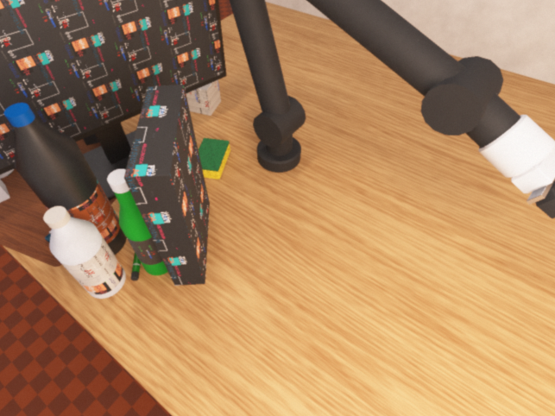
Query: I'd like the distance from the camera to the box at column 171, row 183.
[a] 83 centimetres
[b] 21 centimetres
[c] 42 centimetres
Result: c
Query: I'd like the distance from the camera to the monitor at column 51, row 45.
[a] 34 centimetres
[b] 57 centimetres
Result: b
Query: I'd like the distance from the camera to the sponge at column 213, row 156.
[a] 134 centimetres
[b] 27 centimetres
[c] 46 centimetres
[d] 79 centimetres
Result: d
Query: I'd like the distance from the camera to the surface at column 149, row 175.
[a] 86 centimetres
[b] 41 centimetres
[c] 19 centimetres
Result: b
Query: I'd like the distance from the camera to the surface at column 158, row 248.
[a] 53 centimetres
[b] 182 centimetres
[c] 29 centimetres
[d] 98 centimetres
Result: a
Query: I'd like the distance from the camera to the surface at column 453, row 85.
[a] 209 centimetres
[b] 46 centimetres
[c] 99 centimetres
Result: b
